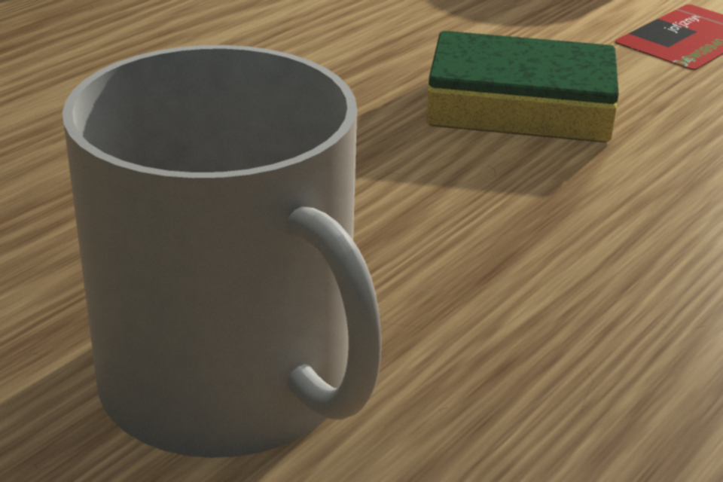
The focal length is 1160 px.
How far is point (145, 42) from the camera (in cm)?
66.7
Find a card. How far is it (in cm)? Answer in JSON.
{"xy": [680, 37], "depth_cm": 69.2}
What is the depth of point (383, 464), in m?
0.388
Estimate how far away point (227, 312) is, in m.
0.355
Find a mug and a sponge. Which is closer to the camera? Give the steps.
Mug: pixel (221, 249), depth ≈ 34.3 cm
Sponge: pixel (523, 86), depth ≈ 56.9 cm
Depths: 34.3 < 56.9
Answer: mug
